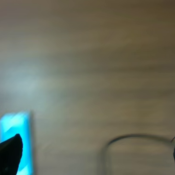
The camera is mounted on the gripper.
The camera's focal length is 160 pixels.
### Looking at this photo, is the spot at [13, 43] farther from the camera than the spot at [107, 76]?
Yes.

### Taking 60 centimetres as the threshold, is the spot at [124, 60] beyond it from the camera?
No.

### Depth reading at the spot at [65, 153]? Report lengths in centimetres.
31.9

